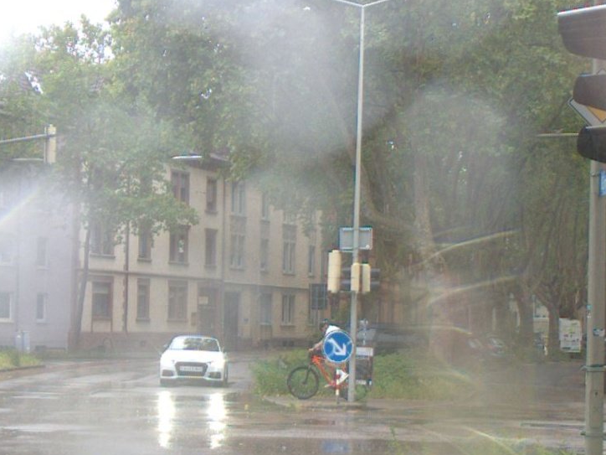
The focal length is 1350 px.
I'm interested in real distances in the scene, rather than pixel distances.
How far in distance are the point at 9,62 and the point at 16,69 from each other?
273cm

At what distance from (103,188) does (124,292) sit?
1045cm

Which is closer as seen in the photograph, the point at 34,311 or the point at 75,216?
the point at 75,216

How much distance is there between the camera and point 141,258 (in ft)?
256

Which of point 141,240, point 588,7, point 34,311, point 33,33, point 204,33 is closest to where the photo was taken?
point 588,7

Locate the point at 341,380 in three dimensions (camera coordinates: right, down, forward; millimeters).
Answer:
(768, 2988, 27770)

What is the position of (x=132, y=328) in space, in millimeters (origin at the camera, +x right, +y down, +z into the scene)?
(-9806, 5524, 77198)

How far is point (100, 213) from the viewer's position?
6384cm

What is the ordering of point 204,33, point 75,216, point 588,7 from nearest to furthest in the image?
point 588,7
point 204,33
point 75,216

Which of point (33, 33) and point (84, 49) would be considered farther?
point (84, 49)

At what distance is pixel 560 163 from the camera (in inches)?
298

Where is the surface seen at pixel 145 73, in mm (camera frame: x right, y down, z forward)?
(-4087, -3793, 35054)

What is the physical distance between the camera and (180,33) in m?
33.7

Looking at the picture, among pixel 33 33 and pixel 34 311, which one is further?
pixel 34 311

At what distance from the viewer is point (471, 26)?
3800 cm

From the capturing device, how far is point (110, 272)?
75171mm

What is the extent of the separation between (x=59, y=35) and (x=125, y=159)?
637 centimetres

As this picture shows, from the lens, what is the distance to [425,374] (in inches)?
1385

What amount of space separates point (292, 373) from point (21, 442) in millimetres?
17312

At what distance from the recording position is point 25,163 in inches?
2262

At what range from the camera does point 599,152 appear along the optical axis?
753cm

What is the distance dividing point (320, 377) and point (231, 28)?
29.5 feet

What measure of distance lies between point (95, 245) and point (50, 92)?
836cm
